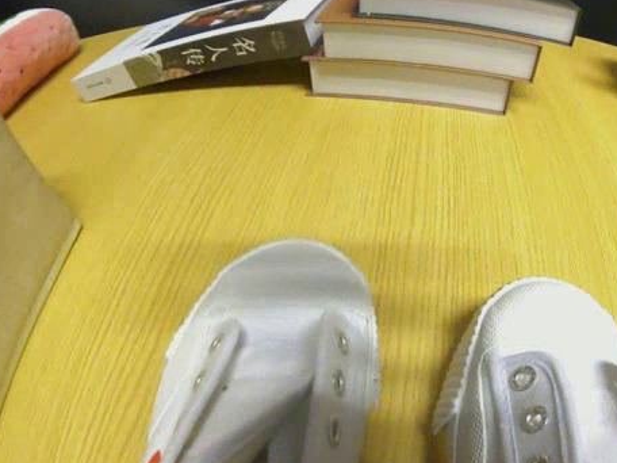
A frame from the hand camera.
Who's closer to the camera, pixel (418, 301) or pixel (194, 121)?
Pixel (418, 301).
Camera-to-pixel (56, 379) range? Roughly is fine. Say it as you would aloud.
Twenty-one centimetres.
Distance of pixel (177, 318) from the lens? Roughly is fine. Say it as you would aloud.
Twenty-three centimetres.
What's the z-distance of pixel (608, 214) from the camera? Roughly is fine. Say it as you would aloud.
Twenty-five centimetres.
